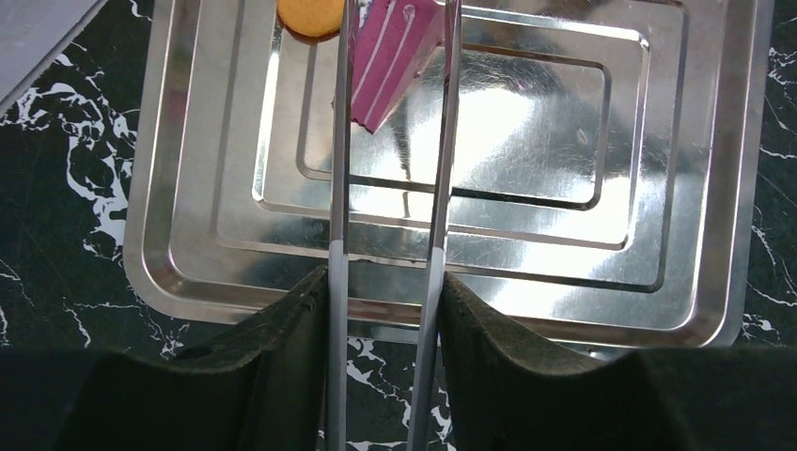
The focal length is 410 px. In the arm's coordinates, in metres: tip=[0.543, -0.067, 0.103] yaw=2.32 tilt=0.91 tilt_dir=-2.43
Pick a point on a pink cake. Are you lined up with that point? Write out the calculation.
Pink cake: at (402, 28)
Going straight down, the gripper lands at: (379, 265)
Gap right in the picture ≈ 0.012 m
Gap up in the picture ≈ 0.131 m
Picture right, in the arm's axes = (cos(yaw), sin(yaw)) = (cos(2.32), sin(2.32)) = (-0.681, 0.732)
Picture up, in the arm's axes = (-sin(yaw), cos(yaw)) = (-0.732, -0.681)
Move = gap right × picture right + gap up × picture up = 0.012 × (-0.681, 0.732) + 0.131 × (-0.732, -0.681) = (-0.104, -0.080) m
Target = tip + move = (0.543, -0.067) + (-0.104, -0.080) = (0.439, -0.147) m
Distance to move = √((-0.104)² + (-0.080)²) = 0.131 m
Lined up (within 0.02 m)? 0.131 ≥ 0.02, so no
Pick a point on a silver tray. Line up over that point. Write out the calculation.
Silver tray: at (613, 86)
Going straight down, the gripper lands at: (379, 265)
Gap right in the picture ≈ 0.139 m
Gap up in the picture ≈ 0.107 m
Picture right, in the arm's axes = (cos(yaw), sin(yaw)) = (cos(2.32), sin(2.32)) = (-0.681, 0.732)
Picture up, in the arm's axes = (-sin(yaw), cos(yaw)) = (-0.732, -0.681)
Move = gap right × picture right + gap up × picture up = 0.139 × (-0.681, 0.732) + 0.107 × (-0.732, -0.681) = (-0.173, 0.029) m
Target = tip + move = (0.543, -0.067) + (-0.173, 0.029) = (0.370, -0.038) m
Distance to move = √((-0.173)² + 0.029²) = 0.175 m
Lined up already (within 0.02 m)? 0.175 ≥ 0.02, so no
